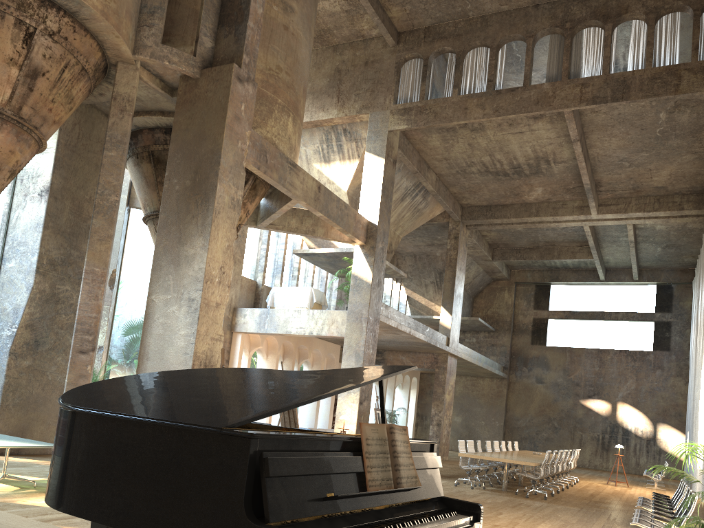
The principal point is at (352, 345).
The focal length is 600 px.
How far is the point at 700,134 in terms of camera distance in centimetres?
1542

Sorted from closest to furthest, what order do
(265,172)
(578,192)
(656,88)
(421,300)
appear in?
(265,172) < (656,88) < (578,192) < (421,300)

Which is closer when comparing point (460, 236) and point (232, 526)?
point (232, 526)

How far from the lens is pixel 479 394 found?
3039 centimetres

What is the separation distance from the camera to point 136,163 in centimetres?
1205

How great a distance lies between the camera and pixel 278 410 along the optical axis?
193 centimetres

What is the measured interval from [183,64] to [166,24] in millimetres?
2664

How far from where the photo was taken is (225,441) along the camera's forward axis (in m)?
1.69

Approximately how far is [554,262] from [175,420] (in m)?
28.7

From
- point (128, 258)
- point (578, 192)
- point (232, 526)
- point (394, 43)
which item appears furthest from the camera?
point (128, 258)

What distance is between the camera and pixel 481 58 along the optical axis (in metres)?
15.4

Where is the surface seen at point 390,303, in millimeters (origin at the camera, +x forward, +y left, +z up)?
(27690, -1749, 1933)

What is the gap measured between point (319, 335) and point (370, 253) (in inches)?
103

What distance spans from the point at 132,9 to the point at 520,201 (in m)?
15.4

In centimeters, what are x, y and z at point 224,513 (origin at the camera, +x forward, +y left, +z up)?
(165, 35, -46)

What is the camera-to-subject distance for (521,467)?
50.1 feet

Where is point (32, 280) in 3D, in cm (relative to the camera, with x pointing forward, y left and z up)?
(1031, 545, 111)

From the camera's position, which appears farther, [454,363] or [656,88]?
[454,363]

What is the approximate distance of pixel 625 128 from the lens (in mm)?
15530

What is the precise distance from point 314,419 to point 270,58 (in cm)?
1286

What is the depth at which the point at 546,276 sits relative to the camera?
2978 cm

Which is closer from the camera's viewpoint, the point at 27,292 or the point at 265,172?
the point at 27,292

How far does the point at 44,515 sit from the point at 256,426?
177 inches
